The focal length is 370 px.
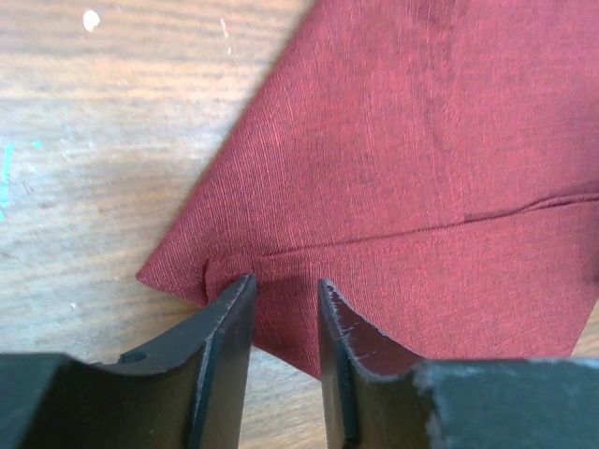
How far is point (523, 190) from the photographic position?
0.709 ft

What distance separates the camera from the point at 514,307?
219mm

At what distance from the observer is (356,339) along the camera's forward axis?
8.6cm

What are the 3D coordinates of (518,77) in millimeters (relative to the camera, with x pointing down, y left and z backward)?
(-86, -122, -206)

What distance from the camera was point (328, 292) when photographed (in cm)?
12.5

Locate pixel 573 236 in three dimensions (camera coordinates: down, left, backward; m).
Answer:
(0.006, -0.176, -0.237)

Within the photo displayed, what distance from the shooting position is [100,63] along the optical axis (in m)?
0.132

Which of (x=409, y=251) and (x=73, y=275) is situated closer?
(x=73, y=275)

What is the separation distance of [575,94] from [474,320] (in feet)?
0.509

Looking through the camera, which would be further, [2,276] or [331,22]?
[331,22]

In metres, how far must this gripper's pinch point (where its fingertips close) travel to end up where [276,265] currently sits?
0.013

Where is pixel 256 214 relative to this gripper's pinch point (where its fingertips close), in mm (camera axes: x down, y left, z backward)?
(-30, 12, -3)

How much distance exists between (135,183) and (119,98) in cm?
3.2

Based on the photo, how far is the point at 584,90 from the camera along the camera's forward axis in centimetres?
22.7

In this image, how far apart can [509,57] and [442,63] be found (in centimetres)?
4.9

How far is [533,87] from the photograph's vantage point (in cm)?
21.0

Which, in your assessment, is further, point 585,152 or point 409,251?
point 585,152

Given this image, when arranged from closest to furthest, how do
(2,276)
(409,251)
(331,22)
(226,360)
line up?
1. (226,360)
2. (2,276)
3. (331,22)
4. (409,251)

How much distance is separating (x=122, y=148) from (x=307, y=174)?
7.4 centimetres

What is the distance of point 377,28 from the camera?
0.163 m

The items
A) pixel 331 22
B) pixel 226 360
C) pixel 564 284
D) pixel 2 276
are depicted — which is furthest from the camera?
pixel 564 284

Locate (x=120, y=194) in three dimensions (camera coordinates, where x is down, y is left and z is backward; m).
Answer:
(-0.013, 0.071, -0.138)

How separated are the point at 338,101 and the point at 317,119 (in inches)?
0.52

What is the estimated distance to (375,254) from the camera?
7.01 inches

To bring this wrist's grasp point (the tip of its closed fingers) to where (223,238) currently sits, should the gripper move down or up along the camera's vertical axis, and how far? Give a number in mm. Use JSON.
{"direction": "up", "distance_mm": 20}

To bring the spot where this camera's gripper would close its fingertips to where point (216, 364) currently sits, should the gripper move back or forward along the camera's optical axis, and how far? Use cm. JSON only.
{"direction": "back", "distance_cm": 6.9}

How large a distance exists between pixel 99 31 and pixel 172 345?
11.8 cm
